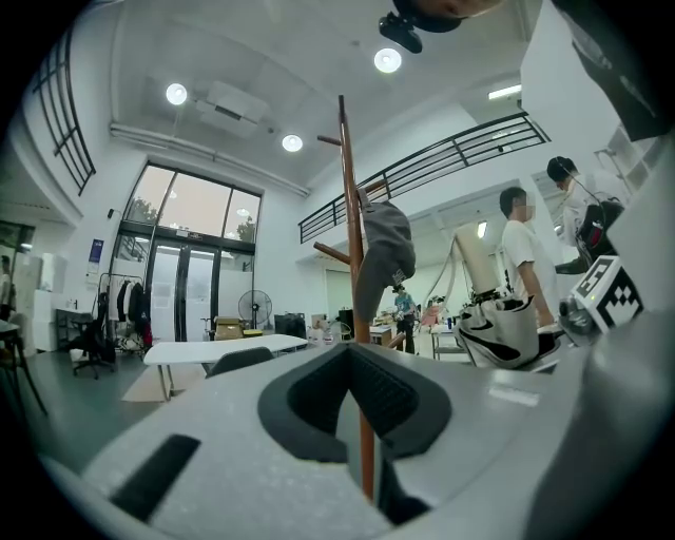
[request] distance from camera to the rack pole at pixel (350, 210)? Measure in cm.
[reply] Around 35.2 centimeters.
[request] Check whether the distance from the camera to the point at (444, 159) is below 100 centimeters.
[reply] Nope.
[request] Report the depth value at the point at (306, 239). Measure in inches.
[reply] Around 174.0 inches.
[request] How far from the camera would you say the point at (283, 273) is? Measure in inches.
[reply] Around 159.7 inches.
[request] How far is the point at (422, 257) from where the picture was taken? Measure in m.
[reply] Around 5.242 meters.
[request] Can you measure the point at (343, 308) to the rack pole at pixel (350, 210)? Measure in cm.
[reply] Around 517.7 centimeters.
